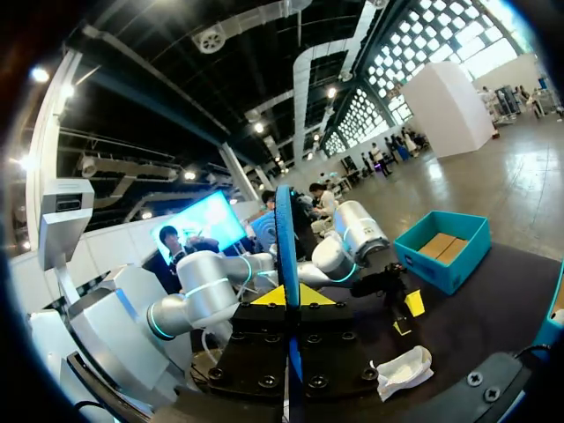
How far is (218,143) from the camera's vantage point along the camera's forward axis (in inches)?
216.73

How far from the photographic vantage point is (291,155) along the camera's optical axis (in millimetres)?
7435

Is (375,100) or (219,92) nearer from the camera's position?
(219,92)

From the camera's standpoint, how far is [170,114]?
3.195 m

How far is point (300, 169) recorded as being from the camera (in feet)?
23.649

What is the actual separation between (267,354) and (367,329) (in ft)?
2.225

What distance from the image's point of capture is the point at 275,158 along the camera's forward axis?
23.694 feet

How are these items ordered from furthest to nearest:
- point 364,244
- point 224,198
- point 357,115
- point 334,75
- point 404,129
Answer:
point 357,115 > point 404,129 > point 334,75 > point 224,198 > point 364,244

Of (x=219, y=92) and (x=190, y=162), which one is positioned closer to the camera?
(x=219, y=92)

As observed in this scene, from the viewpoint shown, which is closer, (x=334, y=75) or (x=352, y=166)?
(x=334, y=75)

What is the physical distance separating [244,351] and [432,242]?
999 mm

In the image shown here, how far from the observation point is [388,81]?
16.161 feet

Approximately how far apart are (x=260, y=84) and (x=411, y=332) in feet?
19.501

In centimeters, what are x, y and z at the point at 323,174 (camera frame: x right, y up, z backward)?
(117.8, 171.0, -725.2)

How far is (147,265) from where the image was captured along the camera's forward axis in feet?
6.922

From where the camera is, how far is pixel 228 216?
2104 mm

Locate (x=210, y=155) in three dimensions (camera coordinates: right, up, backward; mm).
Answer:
(-3011, 2188, -5907)

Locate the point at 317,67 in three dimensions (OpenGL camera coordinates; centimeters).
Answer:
(75.6, 486.2, -457.3)

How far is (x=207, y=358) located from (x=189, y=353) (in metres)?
2.365

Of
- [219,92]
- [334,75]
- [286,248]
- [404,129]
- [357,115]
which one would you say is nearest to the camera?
[286,248]

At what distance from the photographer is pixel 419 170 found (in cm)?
455.3

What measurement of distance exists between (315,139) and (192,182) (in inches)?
203.59

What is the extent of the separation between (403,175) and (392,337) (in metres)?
5.955
